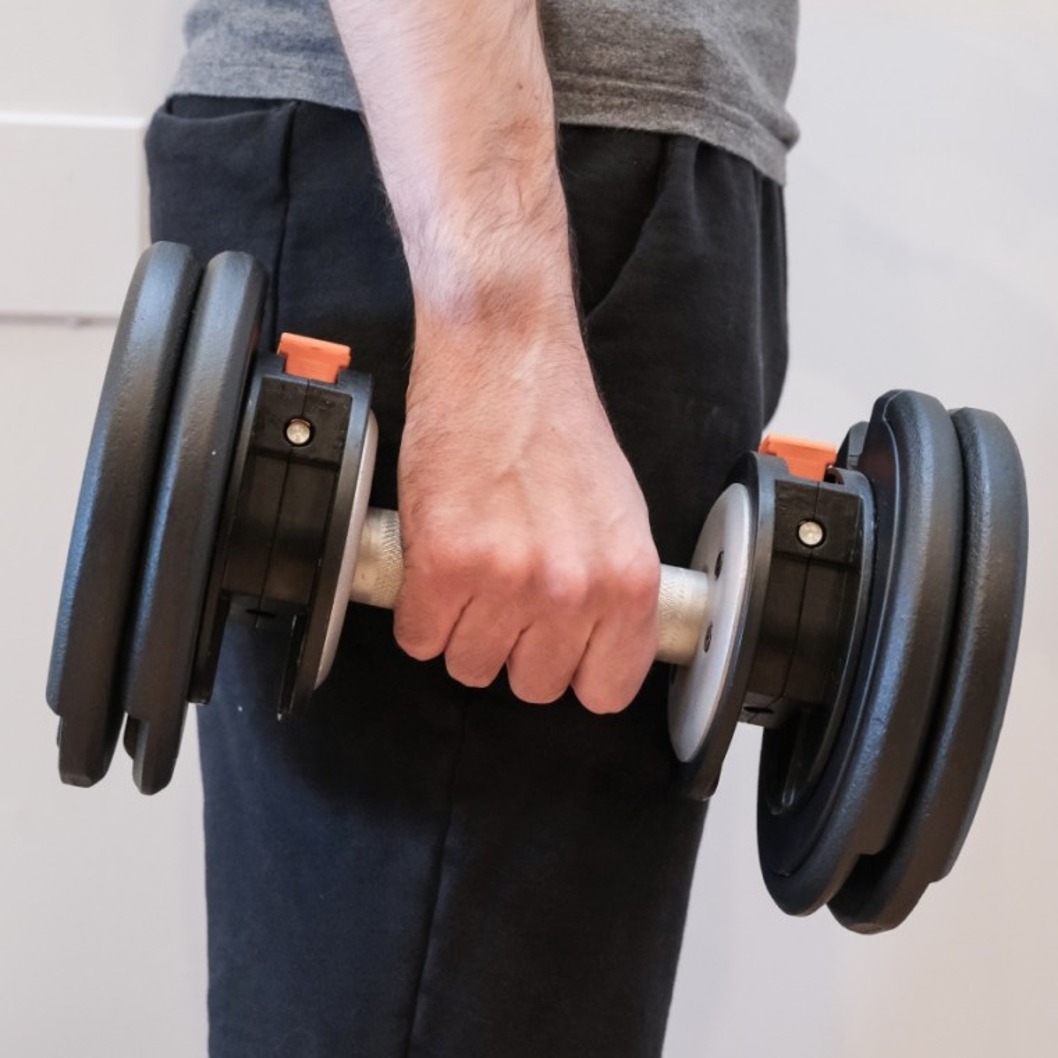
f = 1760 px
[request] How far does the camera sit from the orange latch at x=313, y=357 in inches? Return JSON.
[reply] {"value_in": 26.2}
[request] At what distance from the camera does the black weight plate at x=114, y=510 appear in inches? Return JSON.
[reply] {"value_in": 24.1}
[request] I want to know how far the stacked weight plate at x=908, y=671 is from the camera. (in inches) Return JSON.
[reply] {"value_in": 24.7}
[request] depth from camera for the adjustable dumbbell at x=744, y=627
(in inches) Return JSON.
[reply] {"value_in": 26.1}
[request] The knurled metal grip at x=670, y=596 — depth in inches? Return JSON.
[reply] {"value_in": 27.7}
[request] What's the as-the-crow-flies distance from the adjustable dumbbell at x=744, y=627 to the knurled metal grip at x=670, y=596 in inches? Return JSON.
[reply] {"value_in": 1.9}
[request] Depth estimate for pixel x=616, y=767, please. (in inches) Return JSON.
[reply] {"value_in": 29.0}
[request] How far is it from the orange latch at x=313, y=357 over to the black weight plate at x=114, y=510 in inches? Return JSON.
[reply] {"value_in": 4.0}
